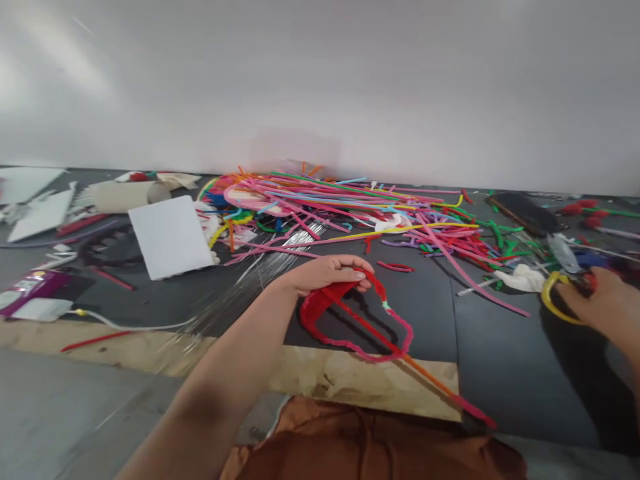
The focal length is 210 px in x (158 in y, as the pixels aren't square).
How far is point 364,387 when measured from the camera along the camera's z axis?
0.858 feet

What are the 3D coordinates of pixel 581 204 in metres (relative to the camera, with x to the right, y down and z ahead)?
(0.574, -0.105, 0.396)

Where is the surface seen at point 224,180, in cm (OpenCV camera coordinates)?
(-24.0, -20.1, 57.6)

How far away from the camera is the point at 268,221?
493mm

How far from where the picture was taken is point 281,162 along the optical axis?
539 millimetres

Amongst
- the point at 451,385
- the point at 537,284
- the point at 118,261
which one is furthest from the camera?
the point at 118,261

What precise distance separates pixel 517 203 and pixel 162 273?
743 mm

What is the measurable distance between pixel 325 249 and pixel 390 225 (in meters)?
0.15

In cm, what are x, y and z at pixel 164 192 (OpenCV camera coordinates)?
(-38.4, -15.8, 58.0)

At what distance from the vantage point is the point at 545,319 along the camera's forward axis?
280 millimetres

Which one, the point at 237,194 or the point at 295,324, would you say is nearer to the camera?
the point at 295,324

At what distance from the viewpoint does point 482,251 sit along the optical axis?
354mm

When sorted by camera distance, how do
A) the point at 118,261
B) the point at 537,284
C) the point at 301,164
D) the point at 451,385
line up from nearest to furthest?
the point at 451,385
the point at 537,284
the point at 118,261
the point at 301,164

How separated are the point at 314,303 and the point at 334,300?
1.34 inches

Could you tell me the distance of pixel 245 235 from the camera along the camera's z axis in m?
0.46

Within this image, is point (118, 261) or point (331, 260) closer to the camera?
point (331, 260)

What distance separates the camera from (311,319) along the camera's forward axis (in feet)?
1.06

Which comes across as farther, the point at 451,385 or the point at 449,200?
the point at 449,200

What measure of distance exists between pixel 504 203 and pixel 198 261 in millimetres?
652

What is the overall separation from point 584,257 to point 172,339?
0.70 metres

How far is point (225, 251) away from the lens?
0.45 metres

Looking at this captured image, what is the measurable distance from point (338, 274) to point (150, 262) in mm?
343

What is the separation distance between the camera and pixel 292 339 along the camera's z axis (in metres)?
0.32
